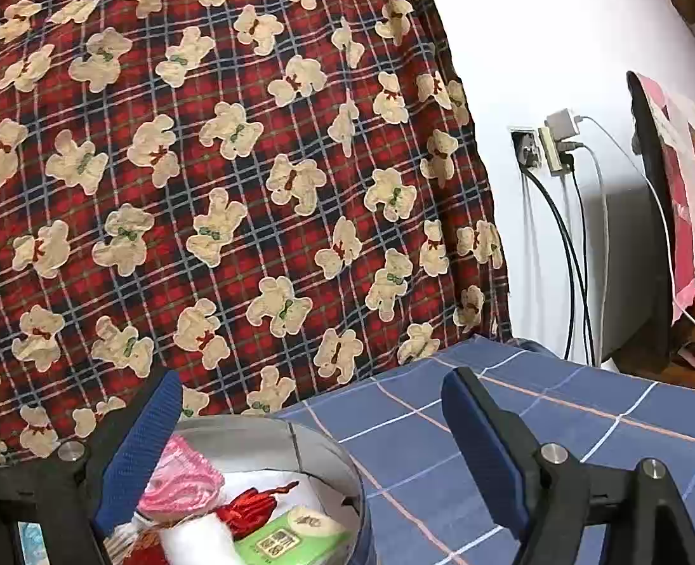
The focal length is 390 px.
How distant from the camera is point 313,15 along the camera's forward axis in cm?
42.9

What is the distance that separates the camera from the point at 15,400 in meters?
0.308

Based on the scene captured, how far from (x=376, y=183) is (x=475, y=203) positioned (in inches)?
5.56

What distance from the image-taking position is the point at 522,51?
62.1 centimetres

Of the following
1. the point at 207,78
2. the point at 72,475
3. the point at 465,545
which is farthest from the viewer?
the point at 207,78

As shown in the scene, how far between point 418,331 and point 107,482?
0.485 meters

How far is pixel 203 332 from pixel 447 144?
392mm

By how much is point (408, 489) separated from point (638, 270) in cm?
87.3

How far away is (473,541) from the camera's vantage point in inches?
7.61

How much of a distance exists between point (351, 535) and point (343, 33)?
531mm

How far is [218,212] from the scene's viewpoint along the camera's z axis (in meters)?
0.412

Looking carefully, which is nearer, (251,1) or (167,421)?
(167,421)

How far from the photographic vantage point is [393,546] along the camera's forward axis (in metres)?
0.207

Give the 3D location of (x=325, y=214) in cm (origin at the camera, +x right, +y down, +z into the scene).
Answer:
(-2.5, -7.9, 44.8)

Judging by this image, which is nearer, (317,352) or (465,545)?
(465,545)

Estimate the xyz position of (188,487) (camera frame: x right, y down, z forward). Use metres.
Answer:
(-0.086, 0.116, 0.184)

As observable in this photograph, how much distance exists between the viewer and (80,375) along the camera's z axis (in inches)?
13.74

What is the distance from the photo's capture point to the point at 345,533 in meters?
0.189

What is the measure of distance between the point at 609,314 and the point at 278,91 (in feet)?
2.604

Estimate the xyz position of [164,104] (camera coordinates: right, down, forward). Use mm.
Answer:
(-202, -200, 369)

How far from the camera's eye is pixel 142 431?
82 mm

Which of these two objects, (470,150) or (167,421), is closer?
(167,421)

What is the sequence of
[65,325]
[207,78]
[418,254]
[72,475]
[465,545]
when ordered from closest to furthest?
[72,475], [465,545], [65,325], [207,78], [418,254]
